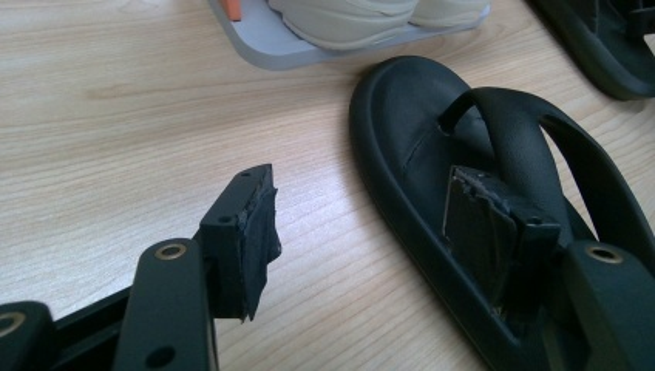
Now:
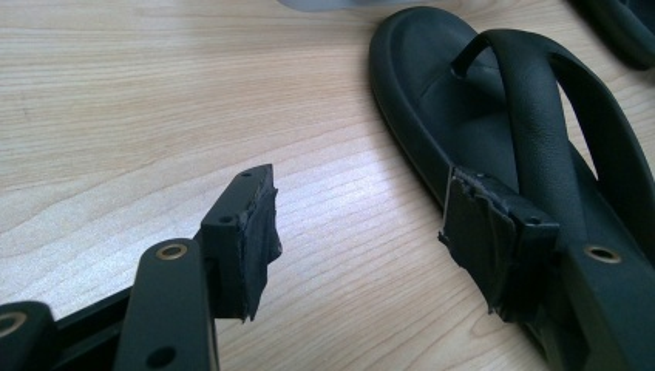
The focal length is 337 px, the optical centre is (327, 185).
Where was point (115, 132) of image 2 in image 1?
[64, 249]
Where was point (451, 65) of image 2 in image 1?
[438, 121]
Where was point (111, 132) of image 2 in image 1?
[60, 250]
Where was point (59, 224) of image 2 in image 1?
out of view
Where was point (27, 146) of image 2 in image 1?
out of view
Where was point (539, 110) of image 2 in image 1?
[535, 188]
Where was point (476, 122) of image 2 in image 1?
hidden
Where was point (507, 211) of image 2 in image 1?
on the gripper
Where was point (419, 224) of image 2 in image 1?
[412, 311]
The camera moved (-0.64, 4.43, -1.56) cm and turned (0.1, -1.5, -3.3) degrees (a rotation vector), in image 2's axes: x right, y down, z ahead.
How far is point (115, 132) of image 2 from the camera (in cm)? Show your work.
Same point in image 1: (64, 249)
Lens distortion: small
Corrected for the turn = (64, 249) rotated by (-0.1, 1.5, 3.3) degrees = (75, 234)
Shift in y = 234 - 132 = 102 px
Pixels from centre = 234 - 185 = 49 px
Depth = (focal length × move down - pixels from centre × move ahead) / shift = (337 × 4.43 - 49 × (-1.56)) / 102 = (1492.91 - (-76.44)) / 102 = 1569.35 / 102 = 15.4 cm
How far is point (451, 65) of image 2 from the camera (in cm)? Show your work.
Same point in image 1: (438, 121)
Lens distortion: small
Corrected for the turn = (438, 121) rotated by (-0.1, 1.5, 3.3) degrees = (451, 128)
Shift in y = 128 - 65 = 63 px
Pixels from centre = 128 - 185 = -57 px
Depth = (focal length × move down - pixels from centre × move ahead) / shift = (337 × 4.43 - (-57) × (-1.56)) / 63 = (1492.91 - 88.92) / 63 = 1403.99 / 63 = 22.3 cm
